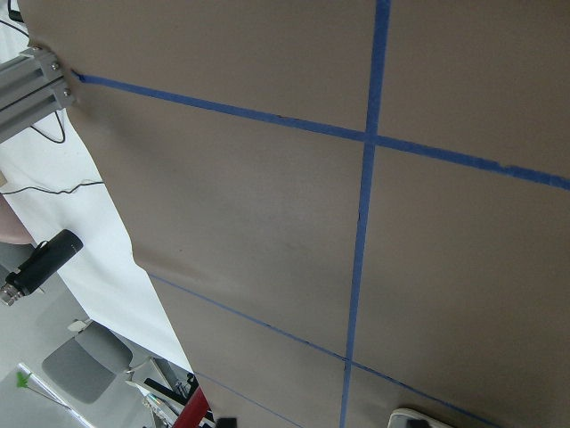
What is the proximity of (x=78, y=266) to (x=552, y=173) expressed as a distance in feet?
4.262

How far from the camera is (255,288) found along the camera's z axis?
0.614 m

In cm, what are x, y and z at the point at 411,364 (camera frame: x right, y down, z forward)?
(16.6, 20.1, 54.5)

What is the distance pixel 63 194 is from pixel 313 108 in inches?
33.05

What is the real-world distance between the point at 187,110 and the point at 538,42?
12.36 inches

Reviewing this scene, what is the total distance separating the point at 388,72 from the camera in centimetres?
30.3

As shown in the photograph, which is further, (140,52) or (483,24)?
(140,52)

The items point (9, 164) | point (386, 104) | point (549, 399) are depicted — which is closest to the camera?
point (386, 104)

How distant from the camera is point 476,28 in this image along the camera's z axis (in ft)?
0.845

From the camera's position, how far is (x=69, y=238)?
110.5 centimetres

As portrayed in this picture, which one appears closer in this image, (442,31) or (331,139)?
(442,31)

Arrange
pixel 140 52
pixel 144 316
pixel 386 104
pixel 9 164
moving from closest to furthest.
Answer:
pixel 386 104 < pixel 140 52 < pixel 9 164 < pixel 144 316

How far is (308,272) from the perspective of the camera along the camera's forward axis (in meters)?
0.519

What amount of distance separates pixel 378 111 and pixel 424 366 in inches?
14.30

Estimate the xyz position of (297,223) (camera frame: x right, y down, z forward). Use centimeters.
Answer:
(1.3, 1.2, 46.6)

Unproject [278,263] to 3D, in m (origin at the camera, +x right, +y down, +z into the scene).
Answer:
(-0.010, 0.066, 0.538)

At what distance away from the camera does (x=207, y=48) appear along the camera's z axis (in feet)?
1.203

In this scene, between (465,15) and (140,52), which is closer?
(465,15)

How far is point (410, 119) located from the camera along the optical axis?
1.045 feet

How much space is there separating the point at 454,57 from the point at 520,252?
17.9 cm

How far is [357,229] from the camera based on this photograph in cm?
42.7

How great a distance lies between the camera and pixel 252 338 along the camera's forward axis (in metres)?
0.736

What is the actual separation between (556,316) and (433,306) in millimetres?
114
